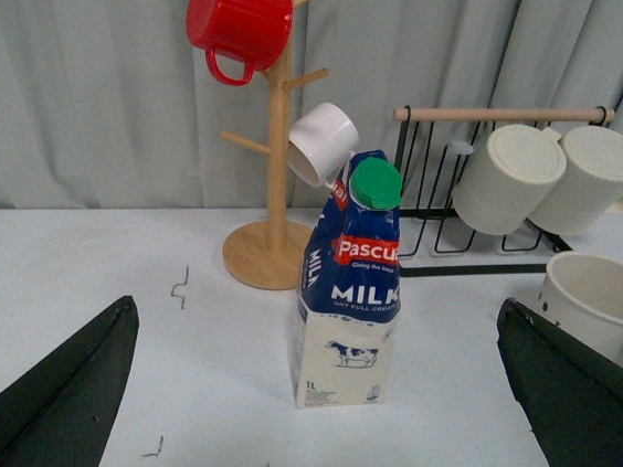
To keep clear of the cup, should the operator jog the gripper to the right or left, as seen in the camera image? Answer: left
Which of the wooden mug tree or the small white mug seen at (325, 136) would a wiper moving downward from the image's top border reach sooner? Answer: the small white mug
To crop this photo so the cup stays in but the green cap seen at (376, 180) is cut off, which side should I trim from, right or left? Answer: left
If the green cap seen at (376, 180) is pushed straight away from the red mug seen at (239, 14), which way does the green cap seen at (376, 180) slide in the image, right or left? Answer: right
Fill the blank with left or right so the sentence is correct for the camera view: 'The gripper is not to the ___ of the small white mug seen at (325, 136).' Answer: right
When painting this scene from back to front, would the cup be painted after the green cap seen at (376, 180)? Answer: no
